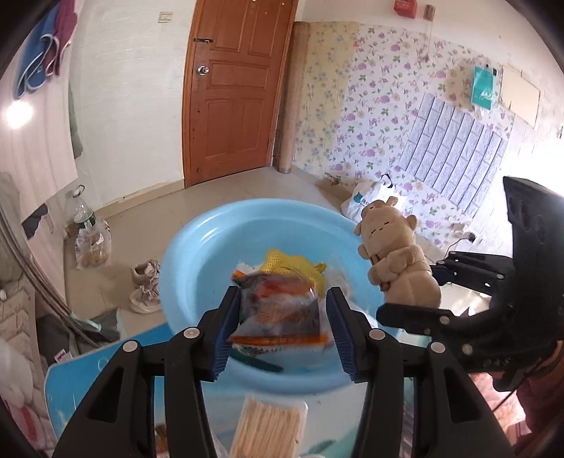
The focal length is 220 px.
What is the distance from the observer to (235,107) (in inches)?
55.86

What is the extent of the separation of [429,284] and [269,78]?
188.2 centimetres

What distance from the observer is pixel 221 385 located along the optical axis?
7.20 inches

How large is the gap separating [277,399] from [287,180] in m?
1.803

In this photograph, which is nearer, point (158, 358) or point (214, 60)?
point (158, 358)

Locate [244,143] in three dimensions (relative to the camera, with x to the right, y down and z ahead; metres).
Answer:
(-0.332, -0.781, 1.685)

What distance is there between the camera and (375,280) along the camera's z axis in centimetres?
14.6

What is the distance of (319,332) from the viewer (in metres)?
0.098

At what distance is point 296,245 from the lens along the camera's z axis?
1.023 ft

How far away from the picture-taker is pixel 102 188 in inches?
39.70

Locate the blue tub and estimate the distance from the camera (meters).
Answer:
[197, 226], 0.237 meters

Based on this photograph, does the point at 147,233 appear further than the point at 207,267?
Yes

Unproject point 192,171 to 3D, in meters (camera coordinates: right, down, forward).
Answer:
(-0.688, -0.488, 1.494)

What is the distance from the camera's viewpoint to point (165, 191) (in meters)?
1.389

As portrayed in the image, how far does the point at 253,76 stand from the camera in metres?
1.338

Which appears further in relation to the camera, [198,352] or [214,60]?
[214,60]

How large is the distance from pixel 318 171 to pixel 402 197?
795 mm

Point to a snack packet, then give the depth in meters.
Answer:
[279, 310], 0.094 meters

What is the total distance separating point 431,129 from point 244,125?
140.3 centimetres
